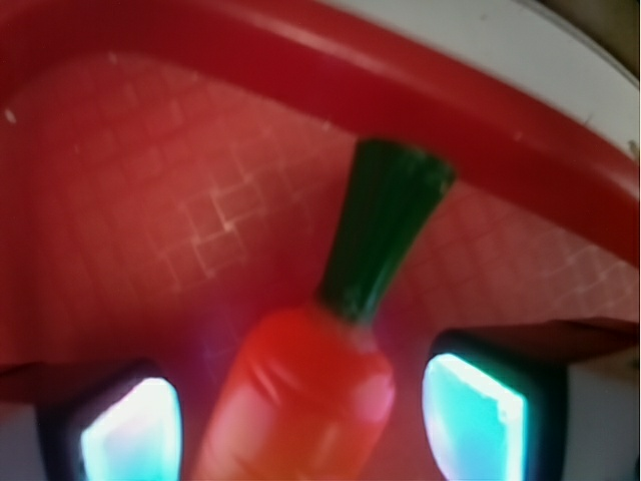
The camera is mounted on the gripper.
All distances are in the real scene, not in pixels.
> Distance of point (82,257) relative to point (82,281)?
0.3 in
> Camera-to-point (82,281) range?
3.6 in
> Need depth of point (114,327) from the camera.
3.6 in
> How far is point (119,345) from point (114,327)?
0.2 in
